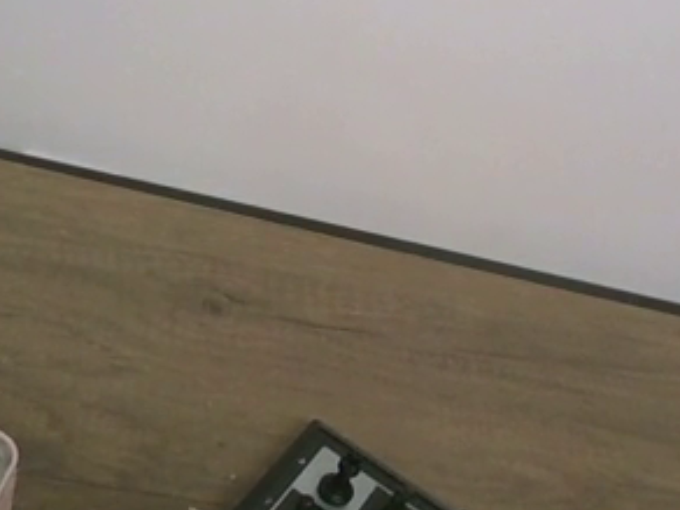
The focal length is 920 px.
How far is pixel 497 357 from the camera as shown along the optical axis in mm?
581

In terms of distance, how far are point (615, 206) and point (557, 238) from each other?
0.156ft

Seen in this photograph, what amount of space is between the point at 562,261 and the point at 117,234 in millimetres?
337

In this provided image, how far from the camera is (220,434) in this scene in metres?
0.465

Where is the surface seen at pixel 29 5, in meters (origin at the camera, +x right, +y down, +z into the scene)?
(-0.186, -0.149, 0.544)

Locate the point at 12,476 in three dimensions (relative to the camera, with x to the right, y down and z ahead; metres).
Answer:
(-0.132, 0.089, 0.359)

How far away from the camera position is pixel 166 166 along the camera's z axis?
624mm

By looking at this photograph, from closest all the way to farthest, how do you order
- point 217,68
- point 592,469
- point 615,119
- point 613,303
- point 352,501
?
1. point 352,501
2. point 592,469
3. point 217,68
4. point 615,119
5. point 613,303

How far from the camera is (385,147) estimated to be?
0.624m

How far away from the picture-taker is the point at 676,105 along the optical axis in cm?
61.5

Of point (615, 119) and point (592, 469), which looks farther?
point (615, 119)

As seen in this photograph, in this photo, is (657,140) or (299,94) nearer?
(299,94)

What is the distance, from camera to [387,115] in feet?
1.994

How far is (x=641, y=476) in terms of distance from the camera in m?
0.541

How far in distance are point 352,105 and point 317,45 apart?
50 millimetres

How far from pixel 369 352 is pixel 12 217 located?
8.93 inches

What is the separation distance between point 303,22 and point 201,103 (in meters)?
0.087

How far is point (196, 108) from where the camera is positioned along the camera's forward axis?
0.596m

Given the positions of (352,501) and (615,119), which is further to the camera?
(615,119)

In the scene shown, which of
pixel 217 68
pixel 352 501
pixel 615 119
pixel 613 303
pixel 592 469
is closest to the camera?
pixel 352 501

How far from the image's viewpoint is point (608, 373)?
23.85 inches

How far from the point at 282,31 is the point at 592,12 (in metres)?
0.190

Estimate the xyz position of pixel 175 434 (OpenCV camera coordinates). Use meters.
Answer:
(-0.083, 0.091, 0.456)
